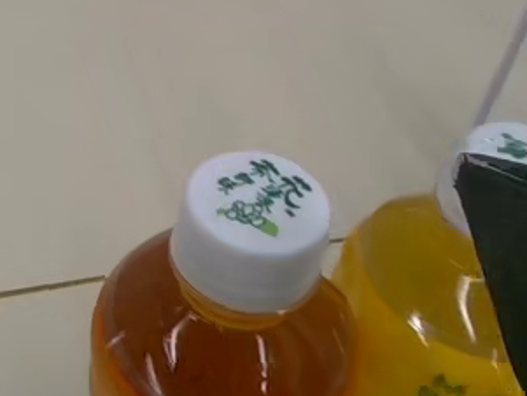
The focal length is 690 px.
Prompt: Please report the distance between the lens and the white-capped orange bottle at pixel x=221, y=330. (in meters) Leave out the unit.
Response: 0.138

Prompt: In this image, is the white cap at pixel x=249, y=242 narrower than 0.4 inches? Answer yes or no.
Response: no

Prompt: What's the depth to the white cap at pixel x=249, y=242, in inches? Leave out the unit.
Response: 4.9

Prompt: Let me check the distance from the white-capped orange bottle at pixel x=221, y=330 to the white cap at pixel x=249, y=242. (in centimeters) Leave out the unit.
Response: 2.5

